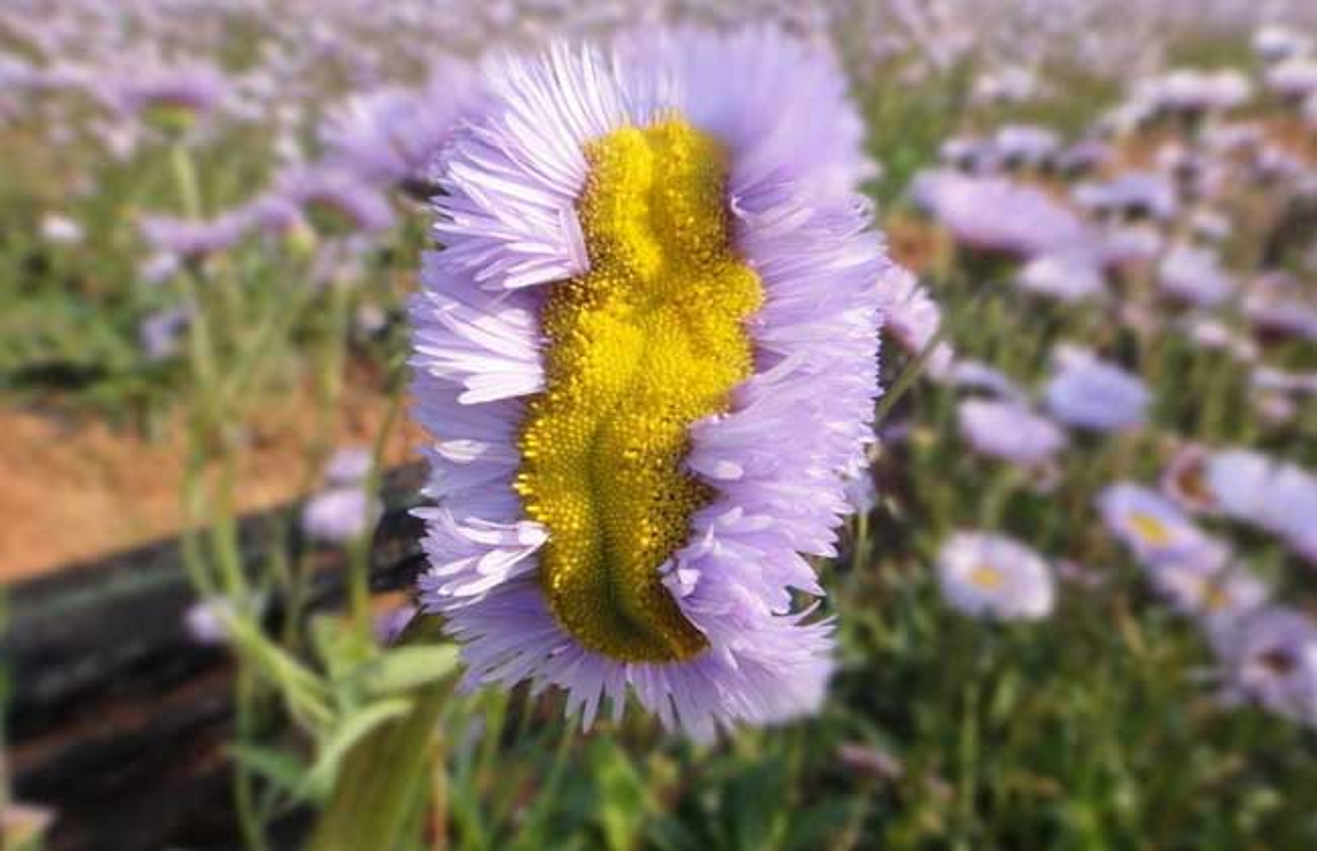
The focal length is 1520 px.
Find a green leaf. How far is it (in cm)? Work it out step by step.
Pixel: (404, 669)
Edges: (351, 681), (456, 655)
Size in pixels = √((456 − 351)² + (681 − 655)²) = 108 px
Real size ≈ 1.2 cm
Depth = focal length × real size ÷ size in pixels = 1520 × 1.2 ÷ 108 = 16.9 cm
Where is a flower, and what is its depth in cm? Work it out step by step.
Pixel: (649, 371)
Edges: (618, 712), (667, 37)
Size in pixels = √((667 − 618)² + (712 − 37)²) = 677 px
Real size ≈ 4.9 cm
Depth = focal length × real size ÷ size in pixels = 1520 × 4.9 ÷ 677 = 11.0 cm
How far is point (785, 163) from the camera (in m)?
0.111
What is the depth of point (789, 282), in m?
0.110
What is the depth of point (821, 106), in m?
0.113
